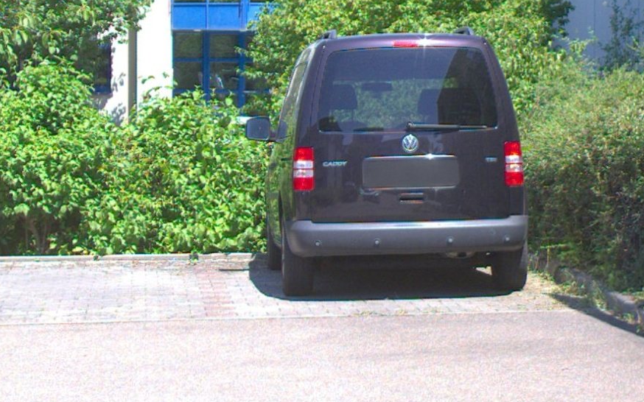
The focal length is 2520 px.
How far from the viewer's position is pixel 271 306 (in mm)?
17308

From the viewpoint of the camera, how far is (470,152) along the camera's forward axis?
17.3m

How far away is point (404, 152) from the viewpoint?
56.8 feet

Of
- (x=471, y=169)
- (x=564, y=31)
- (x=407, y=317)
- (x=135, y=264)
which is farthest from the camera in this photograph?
(x=564, y=31)

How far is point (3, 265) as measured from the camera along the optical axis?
21.0 meters

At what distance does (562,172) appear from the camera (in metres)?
20.5

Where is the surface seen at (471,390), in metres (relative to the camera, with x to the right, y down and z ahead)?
(0.76, 0.96, 12.87)

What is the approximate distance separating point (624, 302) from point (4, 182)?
6.59 m

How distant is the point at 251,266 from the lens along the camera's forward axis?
20894 mm

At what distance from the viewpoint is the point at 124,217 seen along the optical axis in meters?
21.6

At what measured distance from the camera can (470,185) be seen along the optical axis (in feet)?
56.7

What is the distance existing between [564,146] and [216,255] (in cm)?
314

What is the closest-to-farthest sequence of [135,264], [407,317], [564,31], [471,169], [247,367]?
[247,367]
[407,317]
[471,169]
[135,264]
[564,31]

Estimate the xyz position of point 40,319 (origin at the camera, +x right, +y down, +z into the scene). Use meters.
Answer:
(-1.85, 0.78, 16.59)

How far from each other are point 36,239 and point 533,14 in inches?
321

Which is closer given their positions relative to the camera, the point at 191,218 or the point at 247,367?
the point at 247,367

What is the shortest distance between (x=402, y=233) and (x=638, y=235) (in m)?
1.67

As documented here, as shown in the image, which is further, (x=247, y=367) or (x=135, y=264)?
(x=135, y=264)

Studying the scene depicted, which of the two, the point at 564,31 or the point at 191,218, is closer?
the point at 191,218

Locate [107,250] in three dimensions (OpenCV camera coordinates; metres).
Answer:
(-1.83, 0.42, 21.59)

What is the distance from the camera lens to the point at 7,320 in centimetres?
1654

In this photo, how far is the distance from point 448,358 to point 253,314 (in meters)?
2.78

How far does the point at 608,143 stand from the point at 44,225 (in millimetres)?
5975
